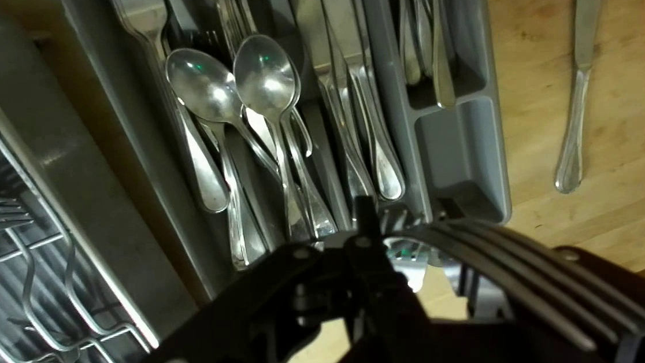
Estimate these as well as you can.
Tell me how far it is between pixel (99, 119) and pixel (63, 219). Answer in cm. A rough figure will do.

10 cm

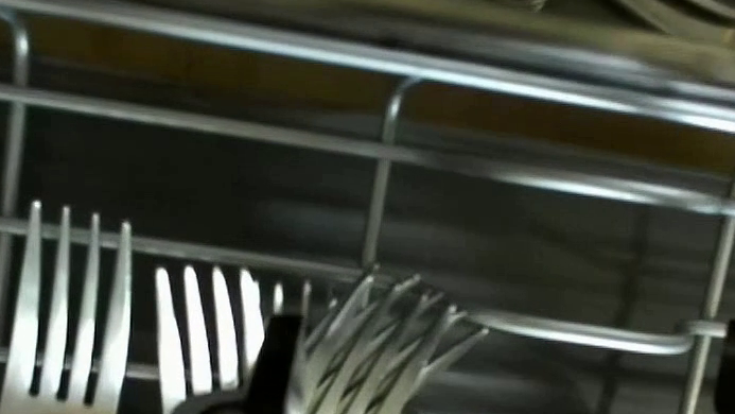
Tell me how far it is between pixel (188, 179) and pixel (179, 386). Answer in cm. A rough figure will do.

5 cm

